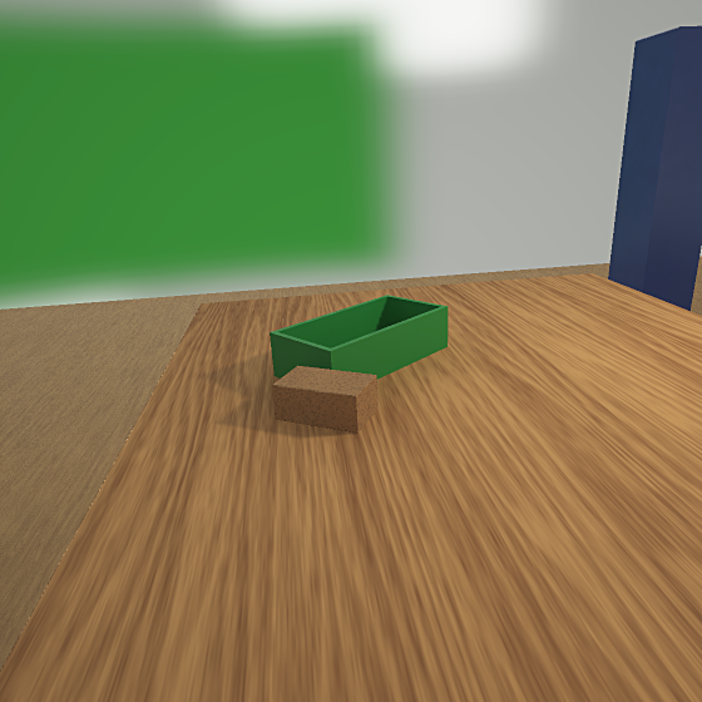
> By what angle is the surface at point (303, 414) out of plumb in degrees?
0 deg
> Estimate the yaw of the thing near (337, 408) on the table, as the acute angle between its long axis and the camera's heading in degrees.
66 deg
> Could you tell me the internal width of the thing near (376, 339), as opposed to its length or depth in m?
0.076 m
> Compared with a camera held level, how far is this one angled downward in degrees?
20 deg
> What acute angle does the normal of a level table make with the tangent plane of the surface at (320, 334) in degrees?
0 deg
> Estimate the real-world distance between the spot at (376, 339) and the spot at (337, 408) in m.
0.107 m
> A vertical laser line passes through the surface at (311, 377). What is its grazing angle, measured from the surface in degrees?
90 deg
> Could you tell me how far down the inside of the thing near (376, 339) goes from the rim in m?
0.041 m
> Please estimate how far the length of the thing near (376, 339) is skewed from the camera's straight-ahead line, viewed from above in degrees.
46 deg
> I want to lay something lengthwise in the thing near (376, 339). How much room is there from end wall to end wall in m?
0.162 m
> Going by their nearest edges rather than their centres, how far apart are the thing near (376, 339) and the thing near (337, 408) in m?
0.006 m
